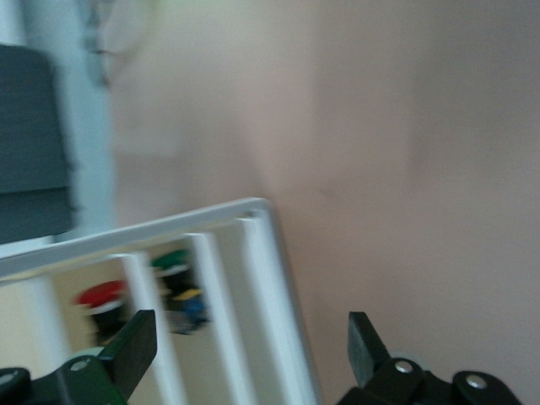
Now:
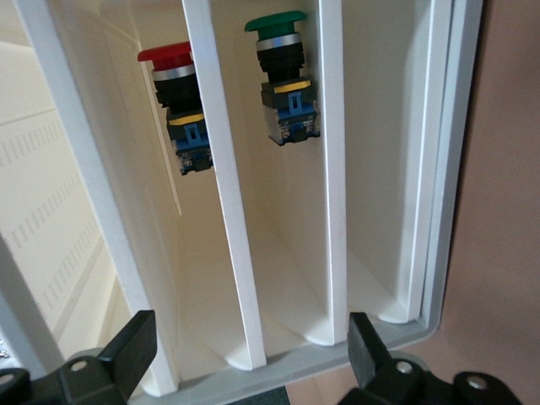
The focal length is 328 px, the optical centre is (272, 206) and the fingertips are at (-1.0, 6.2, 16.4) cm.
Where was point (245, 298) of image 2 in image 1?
out of view
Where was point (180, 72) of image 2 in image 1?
[112, 304]
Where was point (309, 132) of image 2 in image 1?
[203, 320]
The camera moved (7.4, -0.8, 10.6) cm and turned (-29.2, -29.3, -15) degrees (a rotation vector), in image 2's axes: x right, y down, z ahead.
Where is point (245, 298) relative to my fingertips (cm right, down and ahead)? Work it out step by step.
Match in image 1: out of view, so can't triangulate
Estimated depth ≈ 21.0 cm
Right of the camera = (x − centre x) × depth / focal length = (245 − 272) × 21.0 / 328 = -1.7 cm
Down from the camera = (y − centre y) × depth / focal length = (298 − 206) × 21.0 / 328 = 5.9 cm
From the fingertips = (right, down, depth) − fingertips = (-1.7, 5.9, 21.0) − (-1.0, 6.2, 16.4) = (-0.7, -0.3, 4.6) cm
If I closed now, would that point be between the fingertips? no
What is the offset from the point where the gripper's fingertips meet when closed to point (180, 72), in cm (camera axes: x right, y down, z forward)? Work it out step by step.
Match in image 1: (112, 304)
Lens distortion: small
With the camera's turn undone = (112, 304) rotated by (29.2, 29.3, 15) degrees = (296, 111)
Disparity in x = 296 − 180 = 116 px
Pixels from centre = 296 − 272 = 24 px
Depth = (focal length × move right − pixels from centre × move ahead) / disparity = (328 × 7.4 − 24 × 10.6) / 116 = (2427.2 − 254.4) / 116 = 2172.8 / 116 = 18.7 cm
Right of the camera = (x − centre x) × depth / focal length = (180 − 272) × 18.7 / 328 = -5.2 cm
Down from the camera = (y − centre y) × depth / focal length = (72 − 206) × 18.7 / 328 = -7.6 cm
From the fingertips = (right, down, depth) − fingertips = (-5.2, -7.6, 18.7) − (-1.0, 6.2, 16.4) = (-4.2, -13.8, 2.3) cm
If I closed now, would that point be between the fingertips? no
